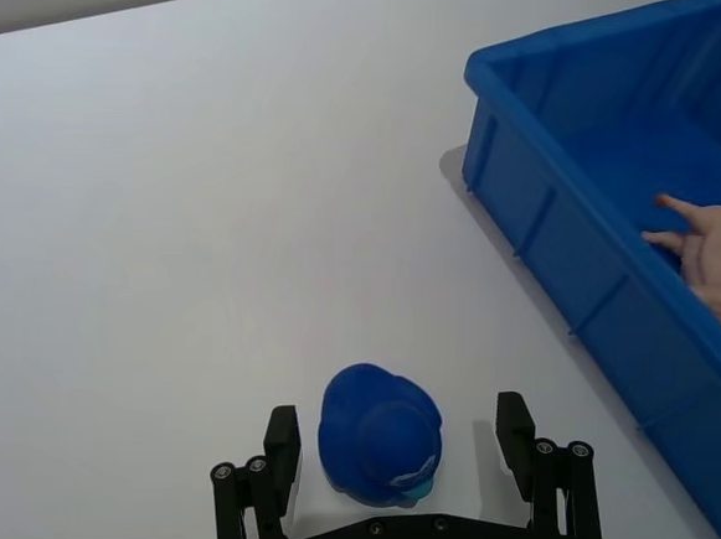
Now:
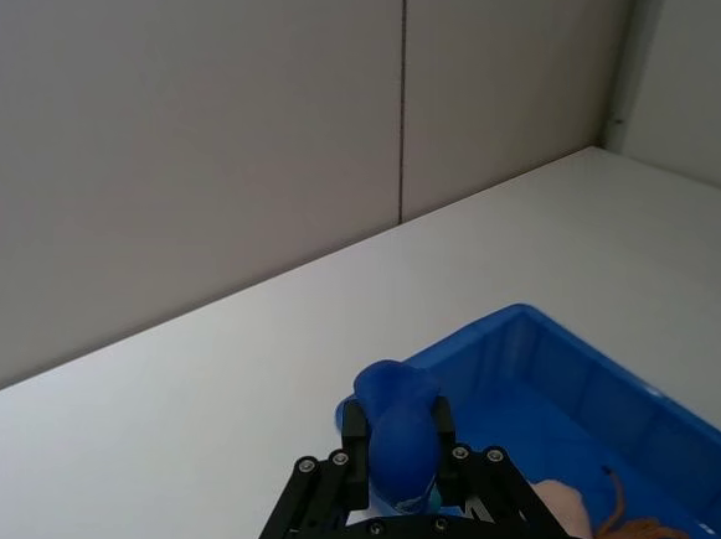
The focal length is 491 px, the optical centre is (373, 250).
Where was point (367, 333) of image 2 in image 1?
[492, 35]
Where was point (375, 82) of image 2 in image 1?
out of view
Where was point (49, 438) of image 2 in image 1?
[109, 73]
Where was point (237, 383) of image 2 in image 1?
[327, 57]
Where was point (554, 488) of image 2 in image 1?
out of view
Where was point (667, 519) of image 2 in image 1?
out of view
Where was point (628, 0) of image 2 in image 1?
out of view
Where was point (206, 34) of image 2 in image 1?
out of view
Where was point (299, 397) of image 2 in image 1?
[402, 83]
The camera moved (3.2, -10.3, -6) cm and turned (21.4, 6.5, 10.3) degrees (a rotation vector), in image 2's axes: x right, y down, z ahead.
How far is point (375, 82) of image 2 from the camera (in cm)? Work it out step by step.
Match in image 1: out of view, so can't triangulate
Depth ~ 51.3 cm
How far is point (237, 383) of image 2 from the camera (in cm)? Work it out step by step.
Match in image 1: (327, 57)
Lens distortion: small
Corrected for the turn = (327, 57) rotated by (-21.4, -6.5, -10.3) degrees = (258, 262)
Shift in y = 262 - 383 = -121 px
Pixels from centre = 262 - 250 = 12 px
Depth = (focal length * move down - pixels from centre * move ahead) / shift = (491 * (-10.3) - 12 * (-6)) / (-121) = (-5057.3 - (-72)) / (-121) = -4985.3 / (-121) = 41.2 cm
